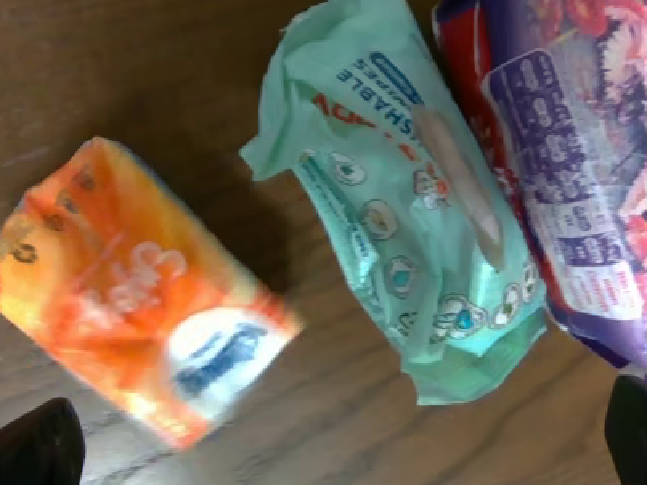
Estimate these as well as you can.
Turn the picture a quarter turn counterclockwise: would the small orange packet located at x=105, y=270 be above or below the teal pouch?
Below
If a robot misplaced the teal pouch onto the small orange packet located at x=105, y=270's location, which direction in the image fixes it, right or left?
Right
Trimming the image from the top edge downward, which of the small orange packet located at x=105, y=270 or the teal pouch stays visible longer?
The small orange packet
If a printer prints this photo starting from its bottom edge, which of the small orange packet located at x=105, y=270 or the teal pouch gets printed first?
The small orange packet
